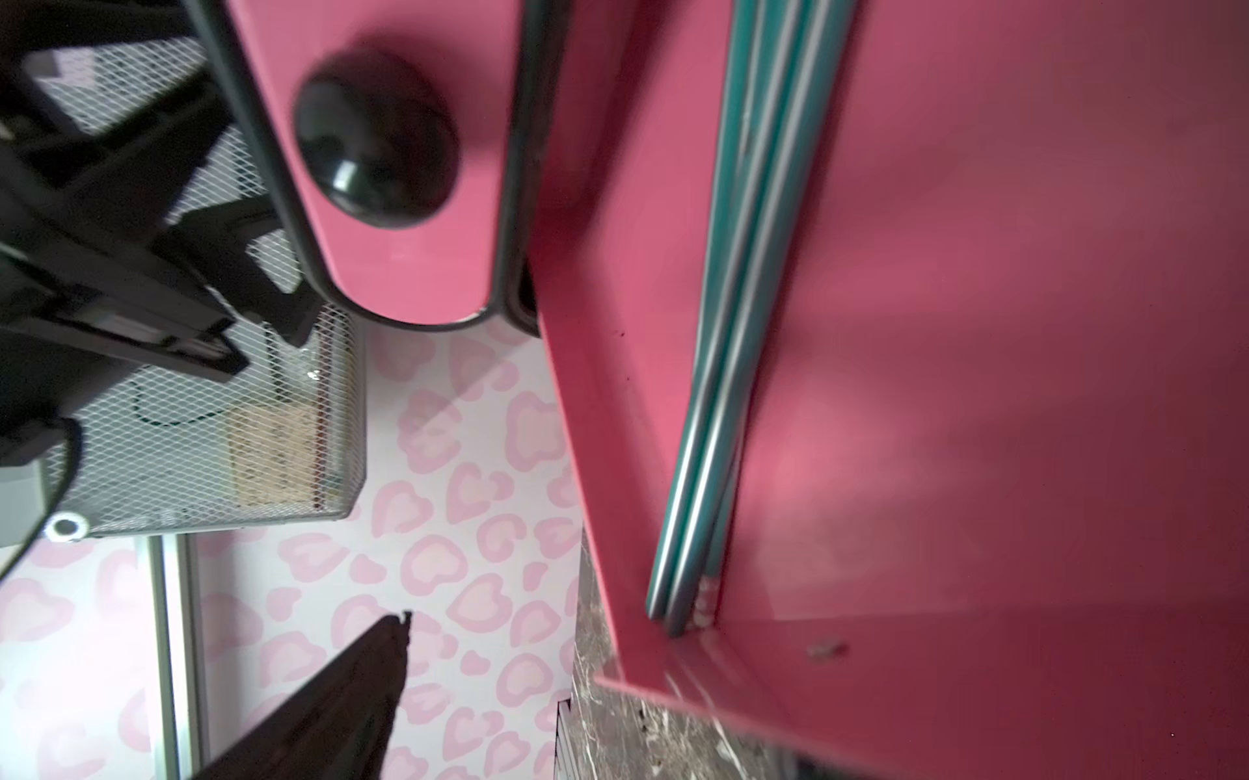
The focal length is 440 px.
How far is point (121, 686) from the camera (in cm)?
43.0
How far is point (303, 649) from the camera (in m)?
0.48
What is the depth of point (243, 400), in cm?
34.1
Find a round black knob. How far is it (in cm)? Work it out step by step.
Position in the image: (375, 131)
Endpoints: (315, 181), (437, 97)
Span in pixels = √((437 − 315)² + (181 − 97)²) = 148 px
Actual span ≈ 2.9 cm
Distance = focal length × actual span ÷ span in pixels = 440 × 2.9 ÷ 148 = 8.6 cm
